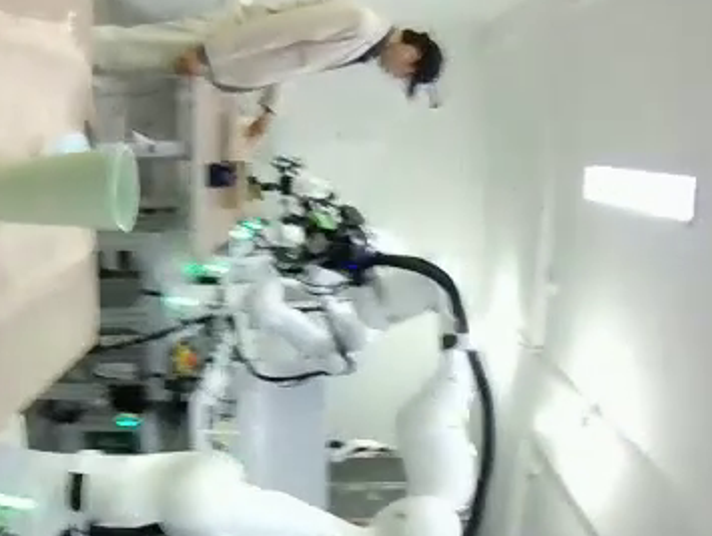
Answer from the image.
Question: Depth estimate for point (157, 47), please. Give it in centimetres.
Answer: 253.4 centimetres.

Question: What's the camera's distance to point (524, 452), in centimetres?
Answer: 471.8 centimetres.

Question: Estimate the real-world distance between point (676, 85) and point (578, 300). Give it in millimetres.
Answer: 1505 millimetres.

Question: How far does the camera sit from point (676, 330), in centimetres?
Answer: 270.6 centimetres.

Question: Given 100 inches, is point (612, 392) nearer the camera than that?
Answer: No.

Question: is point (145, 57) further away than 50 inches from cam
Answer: Yes.

